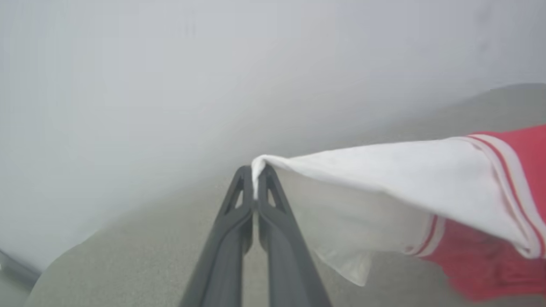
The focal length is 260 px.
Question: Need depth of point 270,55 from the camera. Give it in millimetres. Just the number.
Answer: 553

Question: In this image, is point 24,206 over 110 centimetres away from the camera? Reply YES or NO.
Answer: NO

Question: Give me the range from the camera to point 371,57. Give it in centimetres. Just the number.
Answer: 62.3

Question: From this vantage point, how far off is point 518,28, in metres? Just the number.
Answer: 0.702

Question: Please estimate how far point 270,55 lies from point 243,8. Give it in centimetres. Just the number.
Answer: 10.4

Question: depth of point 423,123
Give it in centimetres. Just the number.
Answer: 52.7

